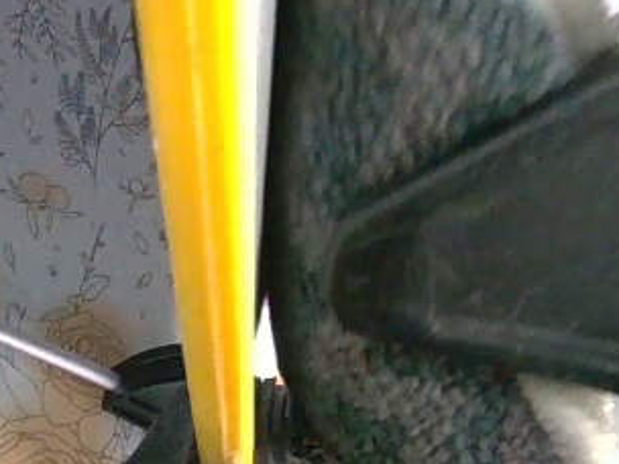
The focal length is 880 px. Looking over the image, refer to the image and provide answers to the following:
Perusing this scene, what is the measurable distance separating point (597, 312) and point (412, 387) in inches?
0.85

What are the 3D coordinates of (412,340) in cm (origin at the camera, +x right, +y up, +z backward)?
(1.1, -1.2, -9.4)

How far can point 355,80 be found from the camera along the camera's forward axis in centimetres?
8.7

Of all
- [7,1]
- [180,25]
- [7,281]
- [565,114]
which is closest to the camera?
[180,25]

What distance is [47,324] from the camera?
0.237 m

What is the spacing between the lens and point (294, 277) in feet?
0.324

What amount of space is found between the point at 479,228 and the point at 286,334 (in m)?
0.028

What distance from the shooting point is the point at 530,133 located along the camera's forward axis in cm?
8.4

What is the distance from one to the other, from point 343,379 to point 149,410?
0.151 metres

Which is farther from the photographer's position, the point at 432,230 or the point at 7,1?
the point at 7,1

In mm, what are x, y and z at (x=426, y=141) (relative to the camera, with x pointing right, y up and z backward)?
(11, 9, -87)

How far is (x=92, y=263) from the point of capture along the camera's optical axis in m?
0.255

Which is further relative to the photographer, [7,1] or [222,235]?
[7,1]

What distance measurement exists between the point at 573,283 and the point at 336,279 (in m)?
0.024

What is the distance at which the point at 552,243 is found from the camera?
0.290 ft

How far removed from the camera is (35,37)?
0.893ft

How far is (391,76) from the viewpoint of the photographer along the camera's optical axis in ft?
0.278

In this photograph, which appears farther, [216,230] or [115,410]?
[115,410]

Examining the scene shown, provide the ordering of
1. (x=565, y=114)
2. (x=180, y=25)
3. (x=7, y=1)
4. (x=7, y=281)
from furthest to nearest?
1. (x=7, y=1)
2. (x=7, y=281)
3. (x=565, y=114)
4. (x=180, y=25)

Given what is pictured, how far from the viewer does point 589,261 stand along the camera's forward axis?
0.089 m

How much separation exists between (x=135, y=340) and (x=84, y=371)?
0.83 inches

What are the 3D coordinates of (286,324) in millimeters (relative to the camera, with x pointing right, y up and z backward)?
(-3, -11, -103)

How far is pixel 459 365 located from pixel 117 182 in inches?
7.68
